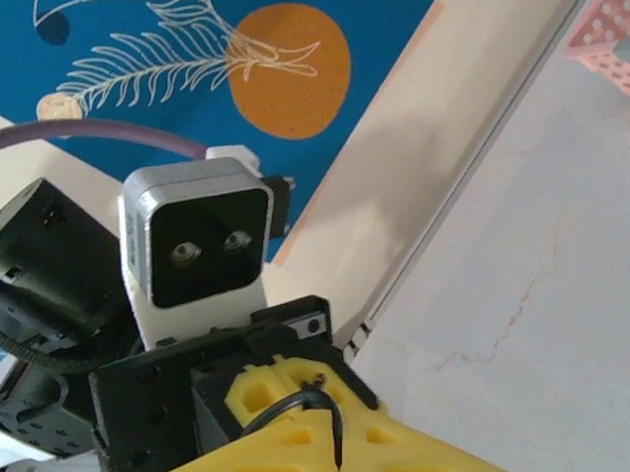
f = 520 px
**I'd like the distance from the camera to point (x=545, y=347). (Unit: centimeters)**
39.5 cm

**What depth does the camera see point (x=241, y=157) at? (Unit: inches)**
7.2 in

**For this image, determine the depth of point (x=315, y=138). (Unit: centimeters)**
67.5 cm

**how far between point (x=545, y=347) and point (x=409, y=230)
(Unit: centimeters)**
35.7 cm

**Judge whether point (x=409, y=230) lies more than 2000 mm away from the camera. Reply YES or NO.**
NO

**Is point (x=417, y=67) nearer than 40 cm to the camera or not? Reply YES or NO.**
NO

